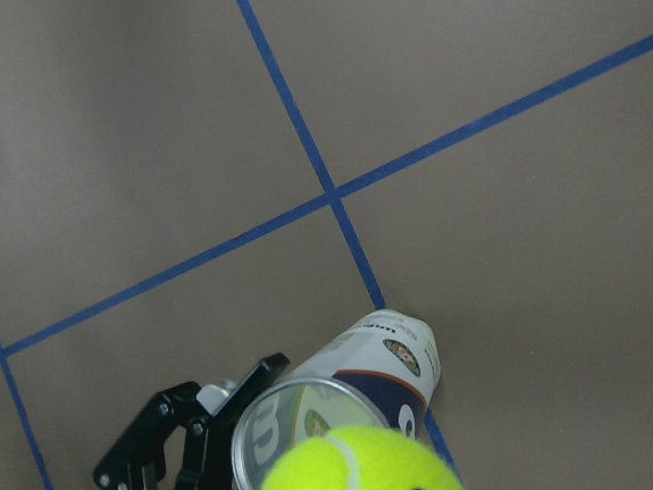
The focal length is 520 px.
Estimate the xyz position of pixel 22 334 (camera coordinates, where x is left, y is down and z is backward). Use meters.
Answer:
(0.316, 0.093, -0.540)

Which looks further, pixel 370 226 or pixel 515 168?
pixel 370 226

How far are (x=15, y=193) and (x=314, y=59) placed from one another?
340mm

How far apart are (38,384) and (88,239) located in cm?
16.6

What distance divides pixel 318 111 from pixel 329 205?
0.078m

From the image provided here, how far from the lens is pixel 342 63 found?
0.426 m

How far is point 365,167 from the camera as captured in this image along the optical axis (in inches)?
16.77

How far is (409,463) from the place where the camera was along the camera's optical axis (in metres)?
0.138

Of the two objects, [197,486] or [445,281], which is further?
[445,281]

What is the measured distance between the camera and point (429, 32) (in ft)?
1.329

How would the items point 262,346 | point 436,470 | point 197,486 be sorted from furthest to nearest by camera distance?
point 262,346 → point 197,486 → point 436,470

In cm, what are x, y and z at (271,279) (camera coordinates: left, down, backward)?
(4.7, 3.0, -45.5)

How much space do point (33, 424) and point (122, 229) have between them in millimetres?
235

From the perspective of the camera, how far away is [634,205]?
0.372 m

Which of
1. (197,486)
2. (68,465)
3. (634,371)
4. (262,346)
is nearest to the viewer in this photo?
(197,486)

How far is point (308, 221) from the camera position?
0.443 meters

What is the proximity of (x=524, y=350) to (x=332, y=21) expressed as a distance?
0.989 ft

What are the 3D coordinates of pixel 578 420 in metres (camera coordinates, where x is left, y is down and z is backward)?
(-0.186, 0.129, -0.390)

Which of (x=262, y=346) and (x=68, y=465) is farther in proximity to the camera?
(x=68, y=465)

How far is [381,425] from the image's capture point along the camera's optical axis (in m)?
0.229

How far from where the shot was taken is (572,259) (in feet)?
1.264

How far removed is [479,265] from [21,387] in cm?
47.8

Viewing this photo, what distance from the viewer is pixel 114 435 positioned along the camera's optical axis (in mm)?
513
